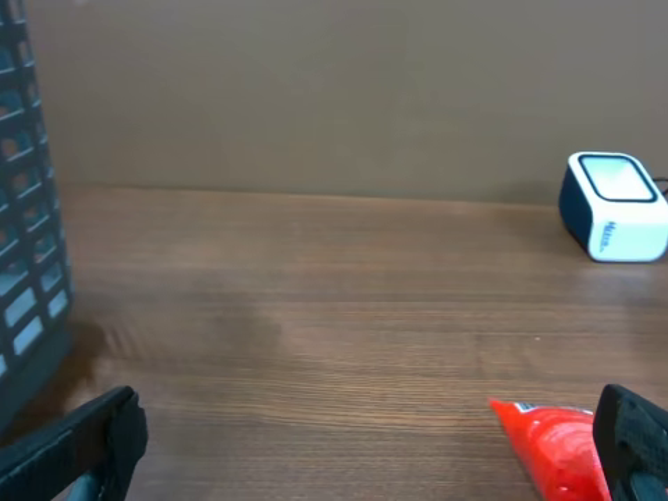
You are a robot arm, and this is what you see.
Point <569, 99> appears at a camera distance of 21.4 inches.
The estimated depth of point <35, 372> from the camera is 12.7 inches.
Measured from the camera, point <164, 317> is 15.7 inches away.
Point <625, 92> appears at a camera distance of 20.9 inches.
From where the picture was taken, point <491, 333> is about 14.7 inches away.
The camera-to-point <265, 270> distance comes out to 18.2 inches.
